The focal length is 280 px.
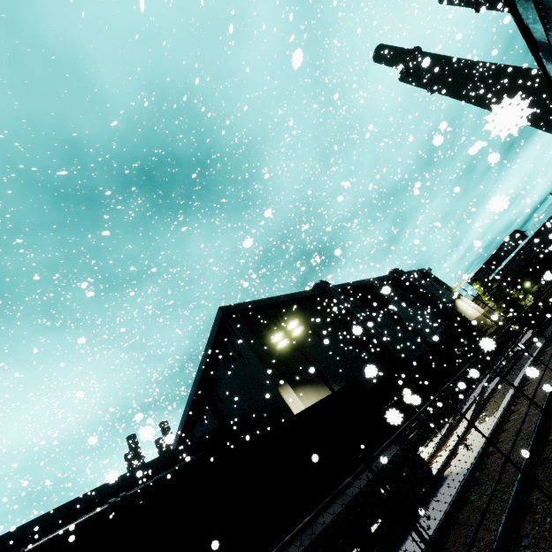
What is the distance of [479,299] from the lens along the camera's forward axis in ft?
140

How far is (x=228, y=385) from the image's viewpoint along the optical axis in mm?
24843

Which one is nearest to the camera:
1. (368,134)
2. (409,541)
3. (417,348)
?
(409,541)

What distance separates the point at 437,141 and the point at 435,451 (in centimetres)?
1455

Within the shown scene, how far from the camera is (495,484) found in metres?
3.38

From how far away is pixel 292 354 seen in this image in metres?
22.6

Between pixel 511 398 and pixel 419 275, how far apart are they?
39.9 metres

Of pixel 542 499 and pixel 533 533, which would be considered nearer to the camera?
pixel 533 533

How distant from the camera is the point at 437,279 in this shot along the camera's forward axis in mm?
47854

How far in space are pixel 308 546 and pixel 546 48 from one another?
9375mm

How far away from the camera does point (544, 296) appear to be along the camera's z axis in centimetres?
4066

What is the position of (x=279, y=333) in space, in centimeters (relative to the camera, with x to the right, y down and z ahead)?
(28, 367, 1789)

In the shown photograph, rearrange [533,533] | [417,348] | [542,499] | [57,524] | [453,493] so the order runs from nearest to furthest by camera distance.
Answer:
[533,533] < [542,499] < [453,493] < [57,524] < [417,348]

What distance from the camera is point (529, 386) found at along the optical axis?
11149 mm

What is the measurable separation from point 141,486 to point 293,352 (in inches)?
549

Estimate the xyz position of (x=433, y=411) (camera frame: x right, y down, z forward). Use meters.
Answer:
(12.85, 11.08, 23.03)

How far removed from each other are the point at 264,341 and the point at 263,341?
200 mm

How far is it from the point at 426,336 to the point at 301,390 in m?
18.8

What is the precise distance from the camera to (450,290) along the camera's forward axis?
46.5 metres

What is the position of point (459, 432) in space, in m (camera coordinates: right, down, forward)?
(9.03, 7.66, 13.84)

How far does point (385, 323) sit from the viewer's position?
103 ft

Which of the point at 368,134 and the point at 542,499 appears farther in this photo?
the point at 368,134

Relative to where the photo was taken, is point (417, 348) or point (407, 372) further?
point (417, 348)
